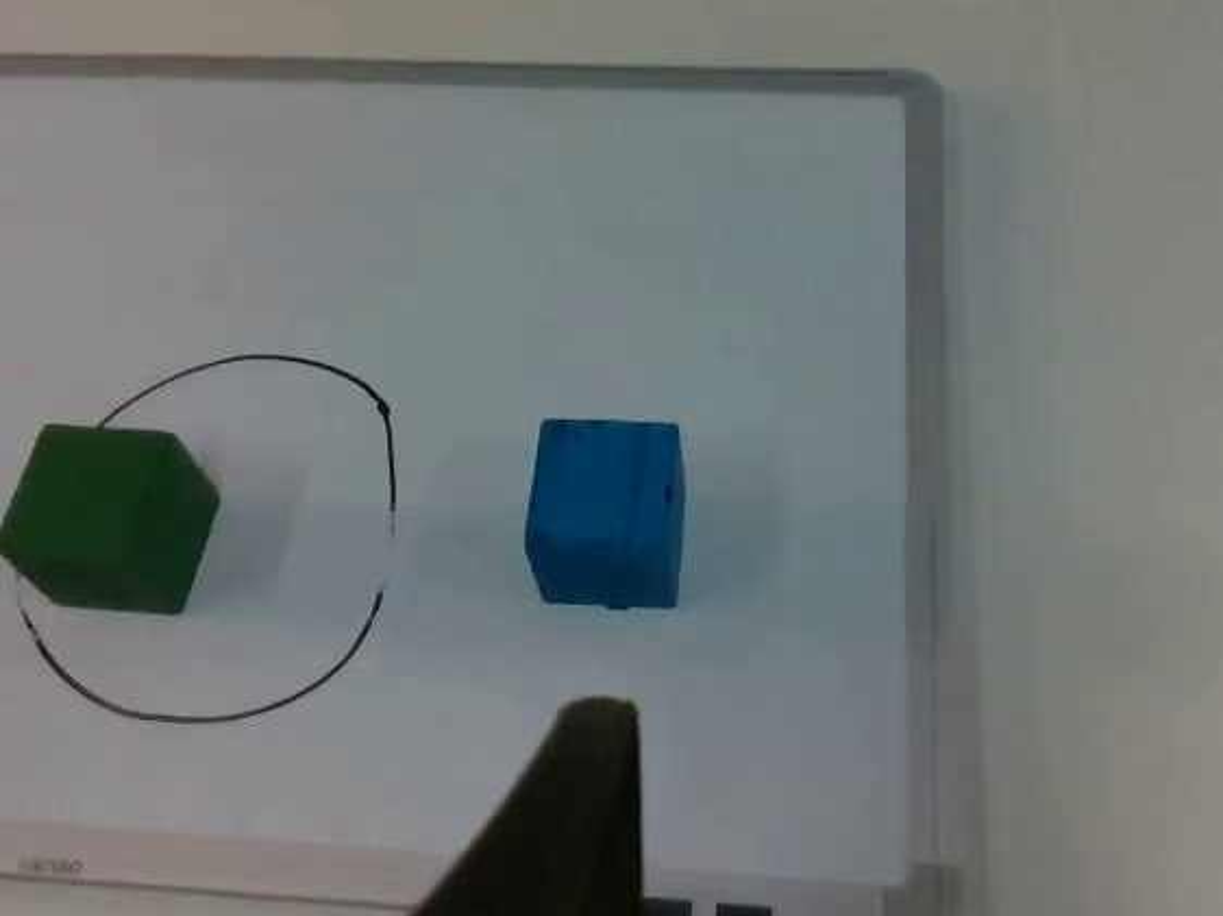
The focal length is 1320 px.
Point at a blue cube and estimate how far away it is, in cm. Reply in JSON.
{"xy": [606, 510], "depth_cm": 44.0}
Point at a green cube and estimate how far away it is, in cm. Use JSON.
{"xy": [107, 518], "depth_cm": 45.5}
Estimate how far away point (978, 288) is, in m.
0.55
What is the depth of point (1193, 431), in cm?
50.8
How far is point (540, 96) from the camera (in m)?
0.62
